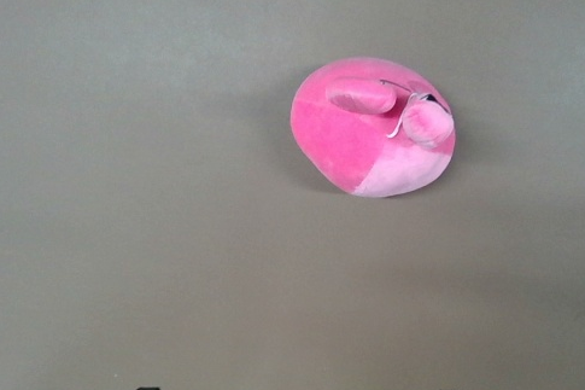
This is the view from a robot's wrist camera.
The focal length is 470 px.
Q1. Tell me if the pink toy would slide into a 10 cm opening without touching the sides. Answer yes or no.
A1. No.

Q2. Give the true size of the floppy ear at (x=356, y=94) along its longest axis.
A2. Approximately 6.3 cm.

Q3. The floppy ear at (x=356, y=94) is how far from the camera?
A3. Approximately 40.8 cm.

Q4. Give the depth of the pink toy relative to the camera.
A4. Approximately 44.2 cm.

